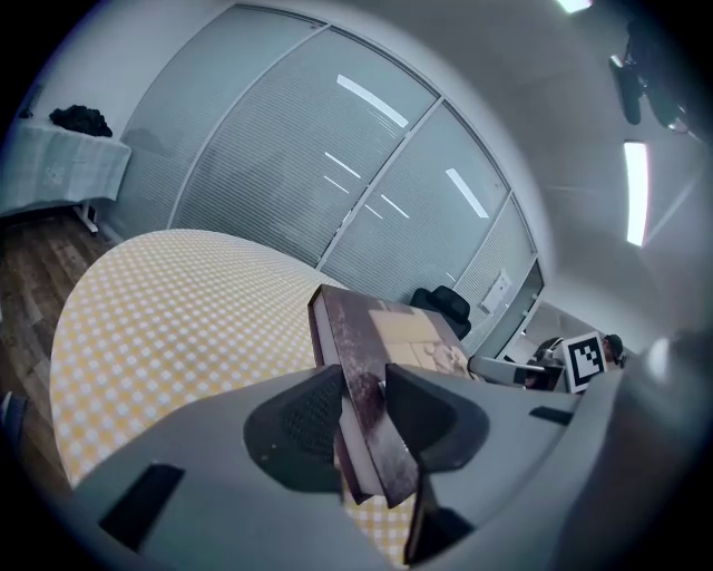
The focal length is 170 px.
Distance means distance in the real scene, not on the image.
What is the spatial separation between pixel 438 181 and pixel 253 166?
1.249m

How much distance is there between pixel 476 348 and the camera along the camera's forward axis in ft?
6.160

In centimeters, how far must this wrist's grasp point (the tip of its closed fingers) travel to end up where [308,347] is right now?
24.5

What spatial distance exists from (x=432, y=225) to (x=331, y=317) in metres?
1.291

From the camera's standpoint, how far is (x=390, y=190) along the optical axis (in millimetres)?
1023

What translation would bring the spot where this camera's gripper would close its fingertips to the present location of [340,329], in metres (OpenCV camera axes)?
(-0.021, -0.022, 0.007)

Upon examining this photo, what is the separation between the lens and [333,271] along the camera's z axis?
44.52 inches

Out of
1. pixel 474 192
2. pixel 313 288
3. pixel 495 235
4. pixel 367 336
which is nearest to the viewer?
pixel 367 336

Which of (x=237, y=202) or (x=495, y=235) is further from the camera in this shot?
(x=495, y=235)

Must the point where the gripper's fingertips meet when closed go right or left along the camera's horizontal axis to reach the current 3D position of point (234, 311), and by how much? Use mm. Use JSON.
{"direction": "left", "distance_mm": 236}

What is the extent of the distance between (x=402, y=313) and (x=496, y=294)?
211.5 centimetres

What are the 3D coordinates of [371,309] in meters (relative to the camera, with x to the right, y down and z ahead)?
(0.011, 0.021, 0.143)

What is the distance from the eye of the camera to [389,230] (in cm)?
111.6

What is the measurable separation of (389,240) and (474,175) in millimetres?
962

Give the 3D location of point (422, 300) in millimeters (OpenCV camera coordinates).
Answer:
(486, 115, 1226)

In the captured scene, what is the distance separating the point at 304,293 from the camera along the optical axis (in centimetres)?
53.3

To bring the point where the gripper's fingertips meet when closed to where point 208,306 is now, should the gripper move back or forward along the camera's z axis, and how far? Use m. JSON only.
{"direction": "forward", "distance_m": 0.121}

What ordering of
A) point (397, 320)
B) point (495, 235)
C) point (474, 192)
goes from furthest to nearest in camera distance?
point (495, 235) > point (474, 192) > point (397, 320)

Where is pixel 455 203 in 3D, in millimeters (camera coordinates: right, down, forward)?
(761, -648, 1147)

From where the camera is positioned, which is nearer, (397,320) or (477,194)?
(397,320)

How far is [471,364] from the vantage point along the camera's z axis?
7.39 inches

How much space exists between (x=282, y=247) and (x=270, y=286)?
65.3 centimetres

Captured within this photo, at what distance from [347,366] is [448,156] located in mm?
1536

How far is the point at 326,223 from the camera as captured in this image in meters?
1.010

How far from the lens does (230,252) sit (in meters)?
0.441

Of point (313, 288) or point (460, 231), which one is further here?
point (460, 231)

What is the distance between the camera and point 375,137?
2.874ft
